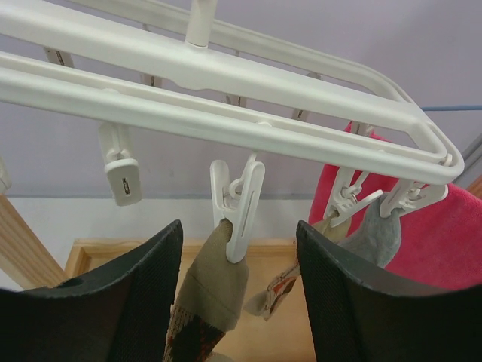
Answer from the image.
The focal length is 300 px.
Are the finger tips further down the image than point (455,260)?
No.
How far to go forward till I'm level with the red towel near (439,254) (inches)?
To be level with the red towel near (439,254), the gripper must still advance 2.5 in.
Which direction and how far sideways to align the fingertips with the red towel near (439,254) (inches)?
The lateral offset of the red towel near (439,254) from the gripper fingertips is 8.7 in to the right.
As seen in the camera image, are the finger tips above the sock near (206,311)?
Yes.
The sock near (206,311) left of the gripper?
Yes
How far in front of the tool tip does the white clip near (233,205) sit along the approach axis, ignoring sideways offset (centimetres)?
Ignoring sideways offset, the white clip near (233,205) is ahead of the fingertips along the gripper's pointing direction by 1.1 cm.
